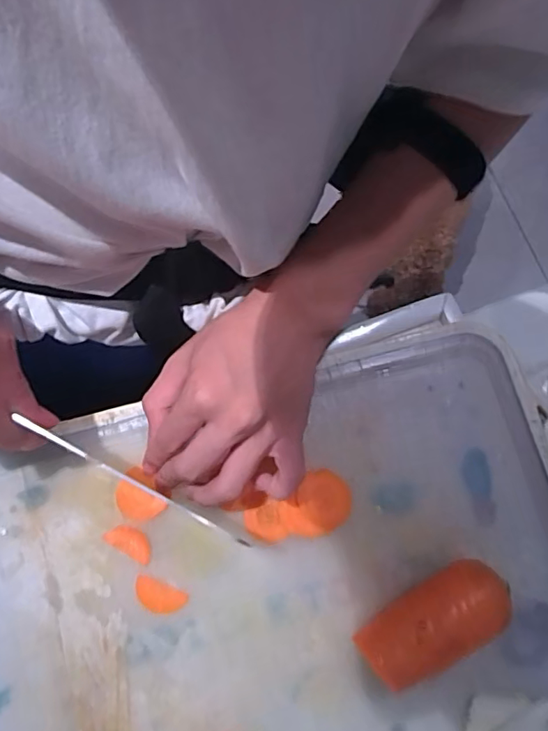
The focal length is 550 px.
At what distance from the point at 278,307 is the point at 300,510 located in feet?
0.41

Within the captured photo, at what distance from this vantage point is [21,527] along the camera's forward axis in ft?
1.11

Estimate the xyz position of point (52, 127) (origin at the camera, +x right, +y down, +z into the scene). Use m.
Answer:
(-0.083, -0.090, 0.206)

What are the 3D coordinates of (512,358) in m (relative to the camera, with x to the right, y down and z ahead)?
(0.163, -0.005, 0.375)

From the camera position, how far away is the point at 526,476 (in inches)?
14.14

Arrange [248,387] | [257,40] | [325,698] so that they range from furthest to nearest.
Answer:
[325,698]
[248,387]
[257,40]

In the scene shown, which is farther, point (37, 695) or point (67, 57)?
point (37, 695)

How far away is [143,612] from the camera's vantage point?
1.079 feet

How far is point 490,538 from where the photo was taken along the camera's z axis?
1.141ft

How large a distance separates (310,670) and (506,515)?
0.16m

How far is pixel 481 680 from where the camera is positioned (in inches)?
12.90

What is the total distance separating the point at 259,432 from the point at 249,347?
47 millimetres

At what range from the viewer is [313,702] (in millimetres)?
323

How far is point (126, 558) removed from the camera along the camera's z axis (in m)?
0.33

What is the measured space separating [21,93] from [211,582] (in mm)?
274

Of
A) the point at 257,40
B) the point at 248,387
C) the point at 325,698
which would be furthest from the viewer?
the point at 325,698

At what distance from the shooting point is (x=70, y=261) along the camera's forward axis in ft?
0.92

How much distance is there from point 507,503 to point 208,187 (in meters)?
0.27

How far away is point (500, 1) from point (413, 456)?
248mm

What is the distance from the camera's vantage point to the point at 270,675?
1.068 ft

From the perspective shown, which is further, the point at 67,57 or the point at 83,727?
the point at 83,727

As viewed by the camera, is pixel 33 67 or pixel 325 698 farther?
pixel 325 698

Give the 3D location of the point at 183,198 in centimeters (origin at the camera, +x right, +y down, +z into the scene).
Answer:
(-4.2, -7.8, 25.6)
